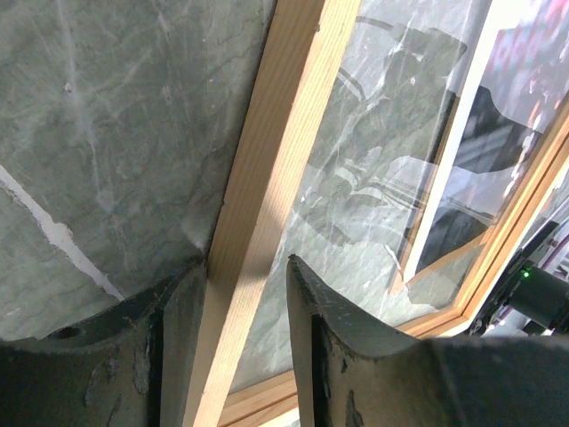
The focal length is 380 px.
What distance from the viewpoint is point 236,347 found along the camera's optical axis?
16.6 centimetres

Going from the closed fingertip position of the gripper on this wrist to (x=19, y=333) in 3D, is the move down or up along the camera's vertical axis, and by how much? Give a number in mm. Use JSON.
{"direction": "down", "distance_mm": 19}

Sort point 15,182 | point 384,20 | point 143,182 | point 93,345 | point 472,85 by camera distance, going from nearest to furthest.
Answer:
point 93,345
point 15,182
point 143,182
point 384,20
point 472,85

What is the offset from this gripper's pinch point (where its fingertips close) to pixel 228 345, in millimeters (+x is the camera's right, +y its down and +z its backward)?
(-7, 38, -13)

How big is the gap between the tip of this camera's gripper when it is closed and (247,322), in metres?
0.032

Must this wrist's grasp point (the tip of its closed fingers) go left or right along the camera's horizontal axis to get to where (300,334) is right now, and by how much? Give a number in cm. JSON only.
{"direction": "right", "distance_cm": 2.0}

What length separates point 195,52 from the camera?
109mm

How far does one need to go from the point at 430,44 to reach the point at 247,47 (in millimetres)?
104

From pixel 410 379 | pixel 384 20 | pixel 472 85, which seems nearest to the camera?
pixel 410 379

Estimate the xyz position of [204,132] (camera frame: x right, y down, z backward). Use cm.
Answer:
(-2.6, -2.6, -12.4)

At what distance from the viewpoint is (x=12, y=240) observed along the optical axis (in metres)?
0.099

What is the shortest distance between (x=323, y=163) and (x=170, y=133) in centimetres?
7.5

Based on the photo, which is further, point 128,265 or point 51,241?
point 128,265

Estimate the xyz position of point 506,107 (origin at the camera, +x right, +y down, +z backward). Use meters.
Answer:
(0.145, -0.070, -0.262)

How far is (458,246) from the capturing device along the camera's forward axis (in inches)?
12.93

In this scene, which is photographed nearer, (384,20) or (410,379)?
(410,379)

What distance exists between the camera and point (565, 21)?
0.853 ft

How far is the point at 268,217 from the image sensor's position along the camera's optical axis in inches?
5.56

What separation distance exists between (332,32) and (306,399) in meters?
0.106

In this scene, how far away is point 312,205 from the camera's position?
0.588 feet

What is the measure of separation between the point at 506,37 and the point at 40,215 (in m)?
0.241

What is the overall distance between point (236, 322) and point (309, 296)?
6.9 cm

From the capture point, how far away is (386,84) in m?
0.174

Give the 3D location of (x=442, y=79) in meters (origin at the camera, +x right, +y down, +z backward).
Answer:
(0.080, -0.068, -0.202)

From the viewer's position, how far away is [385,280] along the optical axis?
274 millimetres

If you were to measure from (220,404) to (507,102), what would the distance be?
251 mm

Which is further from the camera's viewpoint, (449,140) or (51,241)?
(449,140)
